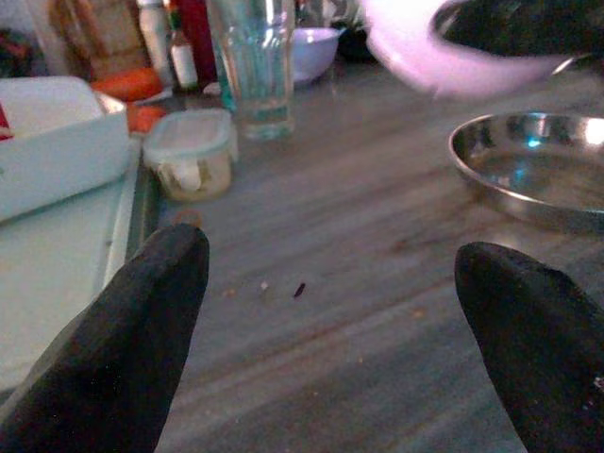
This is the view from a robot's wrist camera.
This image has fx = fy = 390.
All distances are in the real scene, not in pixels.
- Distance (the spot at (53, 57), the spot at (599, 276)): 0.670 m
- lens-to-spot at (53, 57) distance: 0.538 m
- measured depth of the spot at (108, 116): 0.260 m
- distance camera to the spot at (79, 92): 0.304 m
